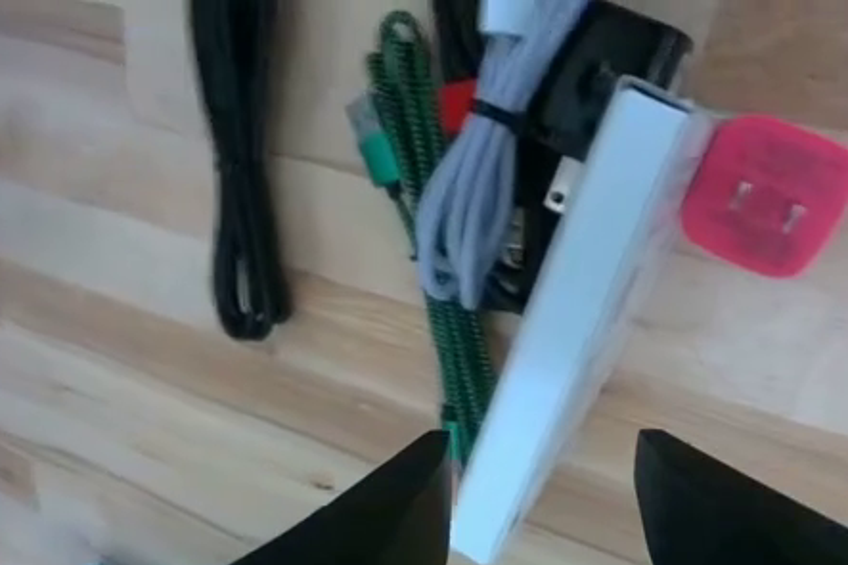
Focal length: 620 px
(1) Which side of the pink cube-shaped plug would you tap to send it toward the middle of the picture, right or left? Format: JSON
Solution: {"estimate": "right"}
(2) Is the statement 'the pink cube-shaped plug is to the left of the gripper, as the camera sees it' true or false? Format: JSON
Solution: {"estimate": "false"}
